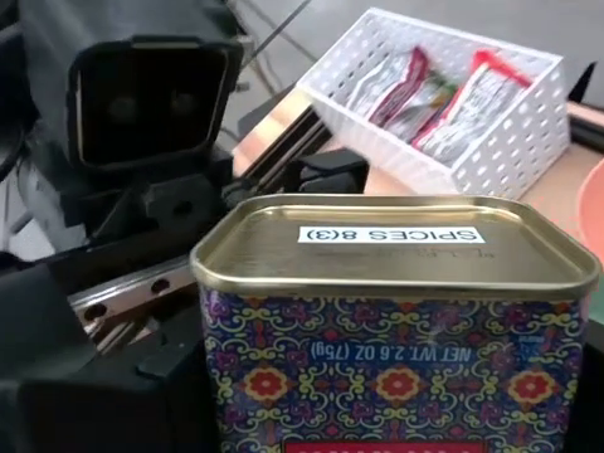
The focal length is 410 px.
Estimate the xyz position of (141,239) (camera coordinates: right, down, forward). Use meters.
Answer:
(-0.053, 0.004, 0.140)

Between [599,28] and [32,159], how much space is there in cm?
198.8

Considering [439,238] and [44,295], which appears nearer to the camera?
[439,238]

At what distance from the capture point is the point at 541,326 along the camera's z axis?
0.193ft

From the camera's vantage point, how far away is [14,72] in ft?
0.52

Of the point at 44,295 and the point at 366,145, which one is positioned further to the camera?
the point at 366,145

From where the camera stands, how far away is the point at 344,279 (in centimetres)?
6.2

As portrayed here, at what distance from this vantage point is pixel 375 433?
0.07 metres

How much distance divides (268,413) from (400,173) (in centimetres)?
43.9

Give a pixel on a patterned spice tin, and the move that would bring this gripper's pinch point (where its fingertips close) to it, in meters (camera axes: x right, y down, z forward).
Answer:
(394, 329), offset (-0.006, -0.004, -0.046)

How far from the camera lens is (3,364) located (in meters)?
0.09

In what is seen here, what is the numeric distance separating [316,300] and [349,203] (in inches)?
1.65

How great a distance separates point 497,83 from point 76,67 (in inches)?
15.69

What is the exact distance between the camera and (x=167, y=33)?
0.12 m

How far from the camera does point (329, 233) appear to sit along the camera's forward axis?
0.08 metres

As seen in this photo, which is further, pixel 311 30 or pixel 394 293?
pixel 311 30

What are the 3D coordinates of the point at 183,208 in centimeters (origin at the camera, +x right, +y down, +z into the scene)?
(-4.2, -0.7, 15.1)

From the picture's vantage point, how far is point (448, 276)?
6.2cm
